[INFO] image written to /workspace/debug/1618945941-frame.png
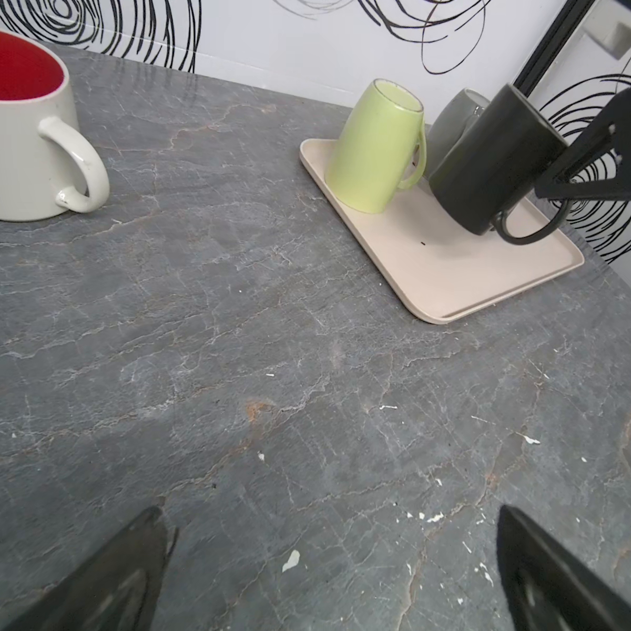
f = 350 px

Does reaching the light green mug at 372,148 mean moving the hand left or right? Right, I think.
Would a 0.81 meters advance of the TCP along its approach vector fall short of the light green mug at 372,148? no
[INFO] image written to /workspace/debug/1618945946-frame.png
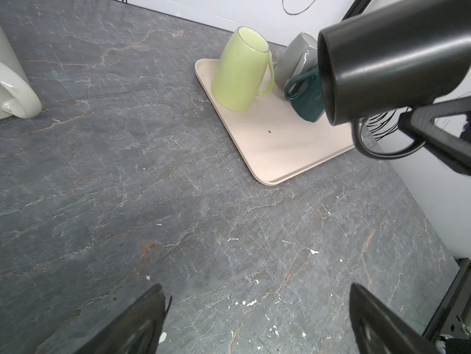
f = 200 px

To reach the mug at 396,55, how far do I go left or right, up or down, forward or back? The move is 0.103 meters right, 0.098 meters up and 0.107 meters forward.
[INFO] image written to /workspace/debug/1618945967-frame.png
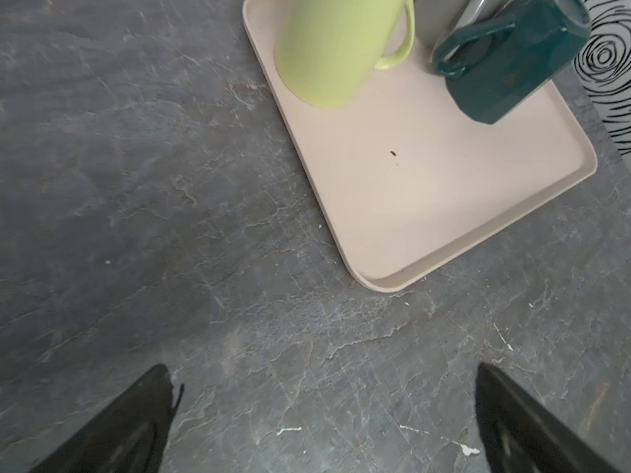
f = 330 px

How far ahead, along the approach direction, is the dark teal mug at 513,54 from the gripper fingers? The dark teal mug at 513,54: 0.259 meters.
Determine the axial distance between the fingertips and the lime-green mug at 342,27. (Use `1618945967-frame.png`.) 0.183 meters forward.
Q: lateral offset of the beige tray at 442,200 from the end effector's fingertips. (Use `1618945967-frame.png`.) Roughly 0.108 meters right for the beige tray at 442,200.
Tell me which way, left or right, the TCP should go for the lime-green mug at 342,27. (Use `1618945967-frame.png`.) From what I can see, right.
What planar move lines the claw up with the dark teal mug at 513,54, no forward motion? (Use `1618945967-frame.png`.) That's 0.173 meters right and 0.058 meters up.
